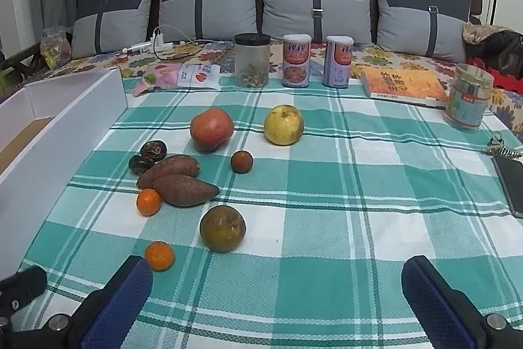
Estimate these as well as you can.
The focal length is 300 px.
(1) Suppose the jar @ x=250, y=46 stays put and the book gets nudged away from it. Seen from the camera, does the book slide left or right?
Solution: right
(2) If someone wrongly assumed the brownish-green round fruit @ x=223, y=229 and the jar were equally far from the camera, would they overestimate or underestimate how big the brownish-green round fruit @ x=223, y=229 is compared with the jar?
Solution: overestimate
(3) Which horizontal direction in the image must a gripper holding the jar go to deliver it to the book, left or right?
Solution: right
